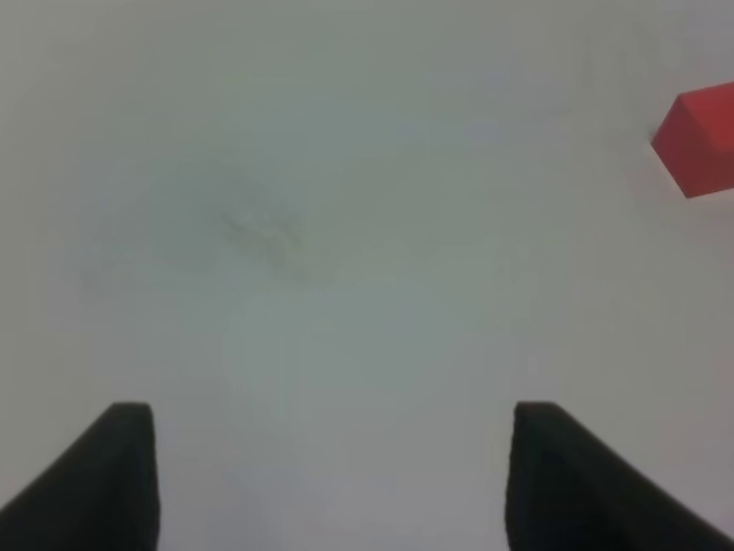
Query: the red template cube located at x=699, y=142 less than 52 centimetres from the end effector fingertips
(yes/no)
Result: yes
